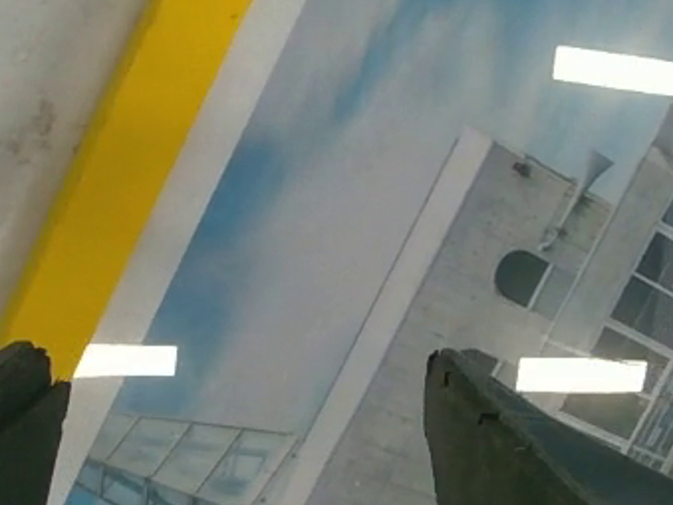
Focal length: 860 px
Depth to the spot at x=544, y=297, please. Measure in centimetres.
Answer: 29.5 centimeters
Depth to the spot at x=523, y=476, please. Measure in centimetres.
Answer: 9.2 centimeters
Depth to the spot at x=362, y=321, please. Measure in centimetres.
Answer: 26.7 centimeters
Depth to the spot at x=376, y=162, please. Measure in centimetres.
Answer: 25.6 centimeters
